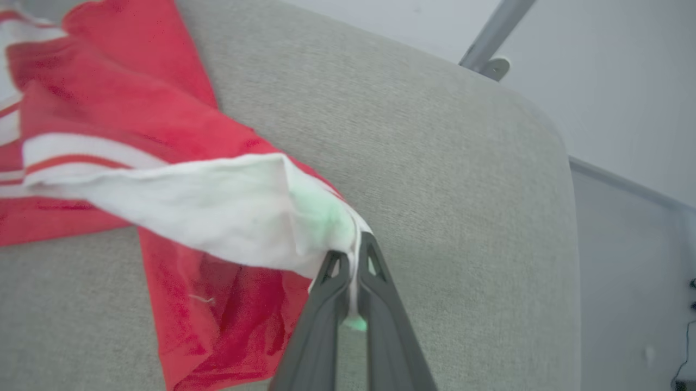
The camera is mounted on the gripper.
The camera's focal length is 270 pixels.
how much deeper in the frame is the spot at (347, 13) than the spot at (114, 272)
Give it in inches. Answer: 8.4
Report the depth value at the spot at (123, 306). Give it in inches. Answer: 7.1
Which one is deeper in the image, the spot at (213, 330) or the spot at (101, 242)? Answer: spot at (101, 242)
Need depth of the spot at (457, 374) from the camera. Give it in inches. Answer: 7.8
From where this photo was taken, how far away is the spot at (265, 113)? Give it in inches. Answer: 9.6
